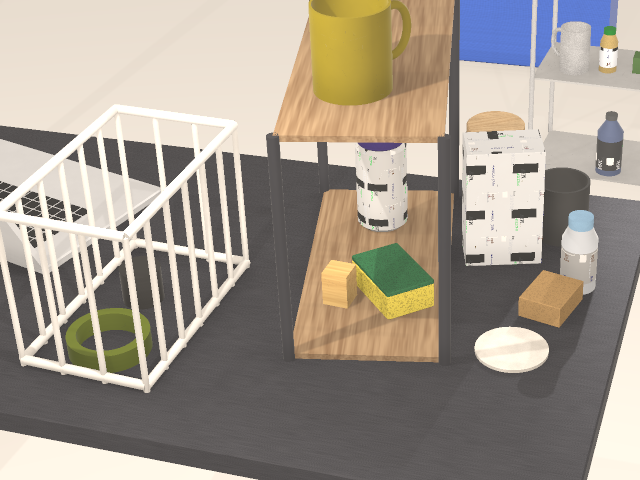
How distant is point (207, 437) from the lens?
1478 mm

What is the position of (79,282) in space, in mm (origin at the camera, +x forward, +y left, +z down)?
(1697, 298, 53)

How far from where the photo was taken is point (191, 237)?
62.72 inches

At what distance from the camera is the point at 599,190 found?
3.442m

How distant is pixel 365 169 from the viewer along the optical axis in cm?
176.4

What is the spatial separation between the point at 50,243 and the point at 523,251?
587mm

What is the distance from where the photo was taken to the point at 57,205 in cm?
190.4

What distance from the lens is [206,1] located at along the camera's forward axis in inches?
184.05

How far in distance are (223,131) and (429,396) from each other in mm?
402

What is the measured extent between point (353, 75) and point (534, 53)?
1.980 meters

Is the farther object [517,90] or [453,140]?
[517,90]

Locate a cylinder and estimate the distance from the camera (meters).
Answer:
[141, 282], 1.675 meters

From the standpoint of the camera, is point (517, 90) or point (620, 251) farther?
point (517, 90)

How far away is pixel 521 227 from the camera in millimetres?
1713

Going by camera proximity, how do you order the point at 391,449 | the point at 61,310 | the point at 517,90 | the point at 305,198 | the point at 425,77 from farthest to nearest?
the point at 517,90
the point at 305,198
the point at 61,310
the point at 425,77
the point at 391,449

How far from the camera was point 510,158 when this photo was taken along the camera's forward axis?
1662 mm

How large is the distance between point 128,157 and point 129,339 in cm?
47.4

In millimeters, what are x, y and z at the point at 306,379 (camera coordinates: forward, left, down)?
(1558, 15, 159)
